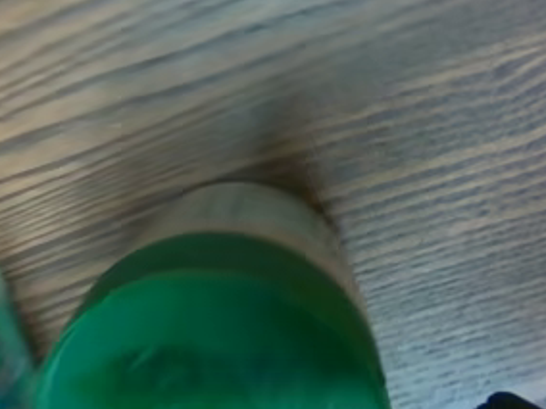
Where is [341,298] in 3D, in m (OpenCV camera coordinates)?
(0.012, 0.017, 0.115)

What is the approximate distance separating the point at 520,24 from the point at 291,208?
0.078 m

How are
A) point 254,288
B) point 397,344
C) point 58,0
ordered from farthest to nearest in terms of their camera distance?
point 397,344
point 58,0
point 254,288

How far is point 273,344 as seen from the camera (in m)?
0.103

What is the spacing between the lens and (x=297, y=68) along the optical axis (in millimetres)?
179

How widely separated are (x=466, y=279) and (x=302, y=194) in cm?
5.3

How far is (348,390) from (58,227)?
119 mm

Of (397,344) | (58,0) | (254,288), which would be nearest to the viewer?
(254,288)

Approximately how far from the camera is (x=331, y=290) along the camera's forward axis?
11.5 cm

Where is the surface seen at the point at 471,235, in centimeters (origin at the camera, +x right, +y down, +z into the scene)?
(5.6, 0.9, 18.9)

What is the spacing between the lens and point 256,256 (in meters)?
0.112

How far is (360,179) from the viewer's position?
0.609ft

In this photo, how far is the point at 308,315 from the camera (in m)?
0.103

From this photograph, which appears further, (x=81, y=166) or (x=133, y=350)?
(x=81, y=166)

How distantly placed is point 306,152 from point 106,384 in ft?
0.328

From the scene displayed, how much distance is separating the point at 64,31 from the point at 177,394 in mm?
120

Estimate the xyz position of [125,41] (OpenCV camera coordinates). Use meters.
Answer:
(-0.043, -0.048, 0.178)

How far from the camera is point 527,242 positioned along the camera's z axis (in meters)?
0.189

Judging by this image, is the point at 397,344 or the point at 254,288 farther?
the point at 397,344

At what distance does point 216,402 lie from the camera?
10.4 centimetres

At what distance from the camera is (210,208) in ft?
0.489

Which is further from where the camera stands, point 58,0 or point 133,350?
point 58,0

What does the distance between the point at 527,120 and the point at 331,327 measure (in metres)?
0.107
